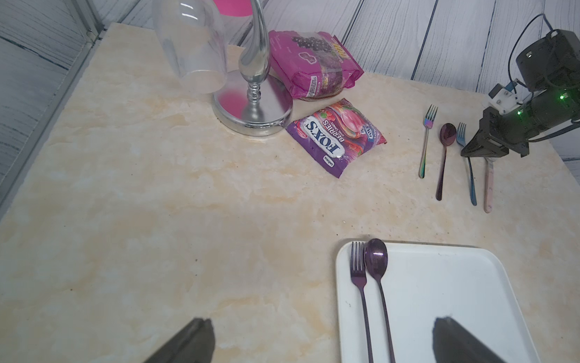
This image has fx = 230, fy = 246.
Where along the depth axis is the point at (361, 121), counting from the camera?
429 millimetres

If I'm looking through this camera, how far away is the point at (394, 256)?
347 millimetres

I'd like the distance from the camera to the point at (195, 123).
406 millimetres

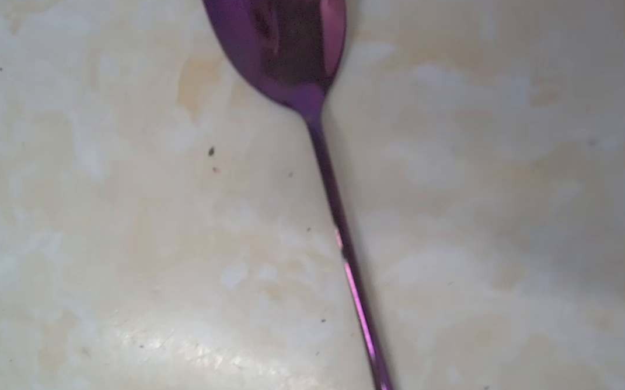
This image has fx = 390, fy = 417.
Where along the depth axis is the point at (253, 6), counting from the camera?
118 millimetres

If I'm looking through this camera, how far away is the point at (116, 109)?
143 millimetres

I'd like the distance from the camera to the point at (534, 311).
130 millimetres

